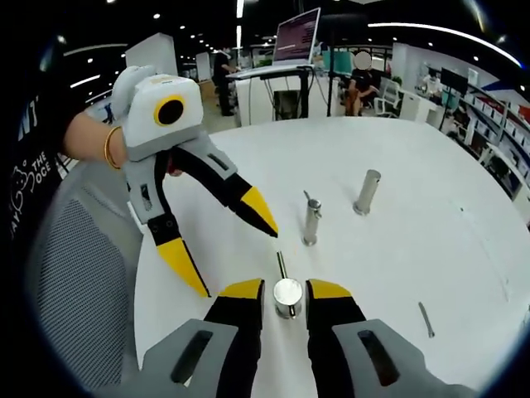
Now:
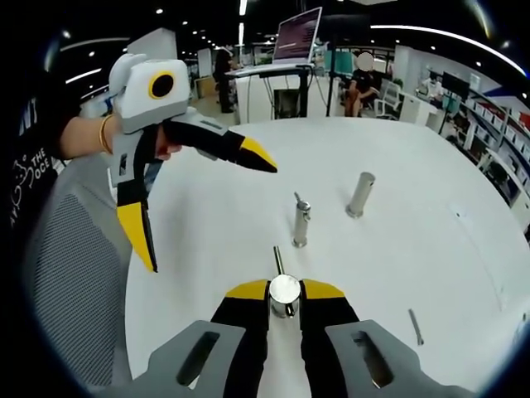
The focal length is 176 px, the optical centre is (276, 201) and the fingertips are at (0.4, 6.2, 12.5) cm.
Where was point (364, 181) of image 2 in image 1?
[371, 179]
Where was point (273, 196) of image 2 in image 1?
[281, 196]
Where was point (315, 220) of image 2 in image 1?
[325, 218]
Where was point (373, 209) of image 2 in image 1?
[380, 206]
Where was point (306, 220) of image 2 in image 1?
[318, 217]
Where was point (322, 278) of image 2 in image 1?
[329, 277]
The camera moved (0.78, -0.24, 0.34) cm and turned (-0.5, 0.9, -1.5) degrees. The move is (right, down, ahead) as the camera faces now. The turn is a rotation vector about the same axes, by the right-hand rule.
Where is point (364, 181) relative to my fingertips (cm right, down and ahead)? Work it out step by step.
In image 1: (371, 179)
Lens distortion: too large to triangulate
Depth ≈ 18.9 cm
Right of the camera ≈ 10.5 cm
Down from the camera ≈ -2.4 cm
Offset = (right, down, depth) - fingertips = (10.5, -2.4, 18.9) - (0.4, 6.2, 12.5) = (10.1, -8.6, 6.4) cm
Between the fingers? no
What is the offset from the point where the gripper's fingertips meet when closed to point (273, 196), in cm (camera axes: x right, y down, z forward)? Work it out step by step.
In image 1: (281, 196)
Lens distortion: small
With the camera's turn undone = (281, 196) rotated by (0.5, -0.9, 1.5) degrees = (278, 195)
Shift in x = 278 - 273 = 5 px, too small to triangulate
Depth ≈ 25.8 cm
Right of the camera = (x - centre x) * depth / focal length = (273 - 276) * 25.8 / 176 = -0.4 cm
Down from the camera = (y - centre y) * depth / focal length = (196 - 201) * 25.8 / 176 = -0.7 cm
Offset = (right, down, depth) - fingertips = (-0.4, -0.7, 25.8) - (0.4, 6.2, 12.5) = (-0.8, -6.9, 13.3) cm
Between the fingers? no
